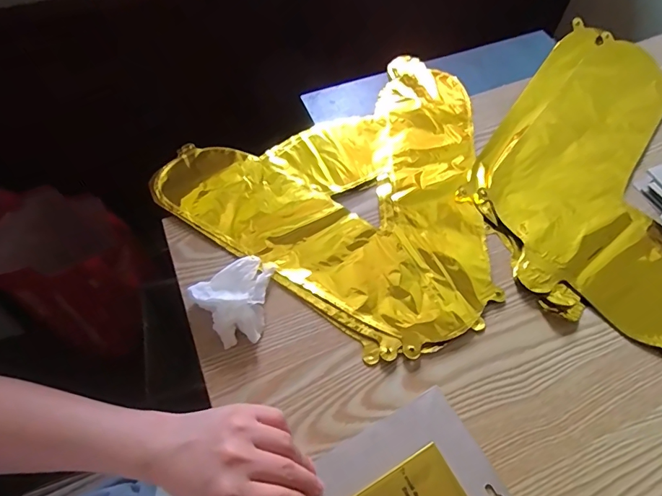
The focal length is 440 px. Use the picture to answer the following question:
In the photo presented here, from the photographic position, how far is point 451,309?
42.5 centimetres

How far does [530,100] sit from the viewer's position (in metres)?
0.574

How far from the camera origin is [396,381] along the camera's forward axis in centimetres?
39.5

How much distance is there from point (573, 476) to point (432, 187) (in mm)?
305

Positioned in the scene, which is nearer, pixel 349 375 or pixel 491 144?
pixel 349 375

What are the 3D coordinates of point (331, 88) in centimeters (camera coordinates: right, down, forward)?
(0.0, -22.5, 62.1)

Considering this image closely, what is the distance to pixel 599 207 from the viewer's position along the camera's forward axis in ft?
1.617

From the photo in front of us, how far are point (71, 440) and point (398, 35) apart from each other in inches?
43.27

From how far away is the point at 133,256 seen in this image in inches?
34.43

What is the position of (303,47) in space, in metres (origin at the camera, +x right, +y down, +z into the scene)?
(-0.064, -0.467, 1.023)

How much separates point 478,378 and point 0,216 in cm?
110.0

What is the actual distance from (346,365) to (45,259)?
0.777 m

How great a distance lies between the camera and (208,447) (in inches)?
12.30

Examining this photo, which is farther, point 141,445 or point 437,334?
point 437,334

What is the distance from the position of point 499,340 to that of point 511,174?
0.671 ft

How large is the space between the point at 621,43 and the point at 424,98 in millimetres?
310

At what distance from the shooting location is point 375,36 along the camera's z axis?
1089 millimetres

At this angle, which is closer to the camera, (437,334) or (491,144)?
(437,334)

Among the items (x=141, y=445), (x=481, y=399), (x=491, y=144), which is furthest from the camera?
(x=491, y=144)

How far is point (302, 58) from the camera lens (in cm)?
105.1

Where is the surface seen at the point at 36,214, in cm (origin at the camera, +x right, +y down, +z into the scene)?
(-66.2, -7.5, 99.1)

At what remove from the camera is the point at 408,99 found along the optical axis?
1.882 feet

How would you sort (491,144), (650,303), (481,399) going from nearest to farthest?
(481,399), (650,303), (491,144)
